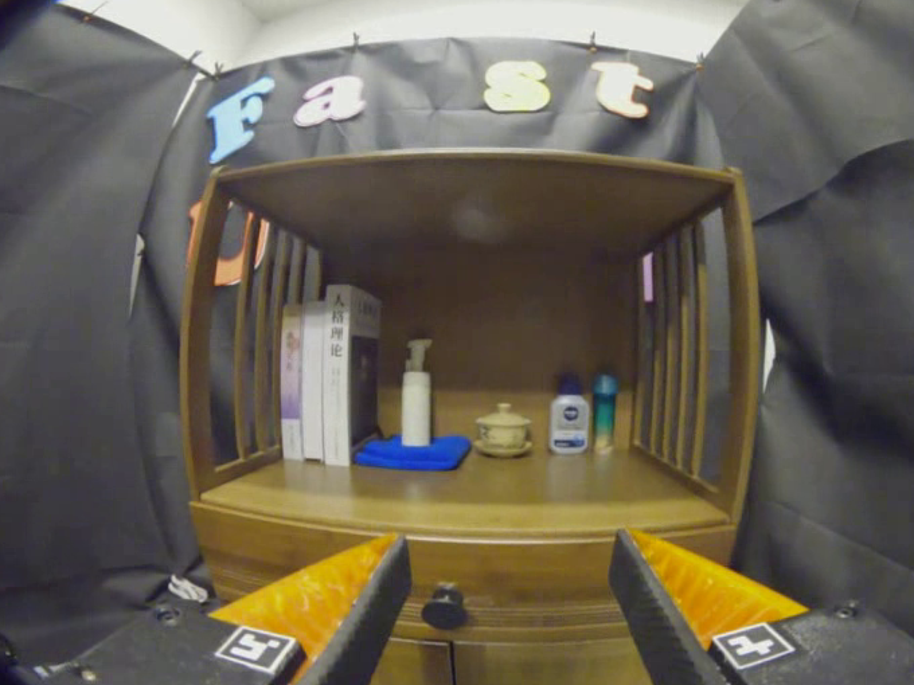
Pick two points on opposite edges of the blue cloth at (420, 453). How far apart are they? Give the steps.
Actual span ≈ 15.6 cm
Edges: (354, 455), (467, 452)
Span in pixels = √((467 - 354)² + (455 - 452)²) = 113 px
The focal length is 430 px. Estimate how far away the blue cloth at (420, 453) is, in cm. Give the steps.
Depth = focal length × actual span / span in pixels = 430 × 15.6 / 113 = 59.4 cm
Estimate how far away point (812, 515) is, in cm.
71.9
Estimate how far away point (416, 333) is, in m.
0.697
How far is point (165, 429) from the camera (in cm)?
92.2
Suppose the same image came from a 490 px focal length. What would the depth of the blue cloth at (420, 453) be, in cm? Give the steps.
Depth = focal length × actual span / span in pixels = 490 × 15.6 / 113 = 67.6 cm
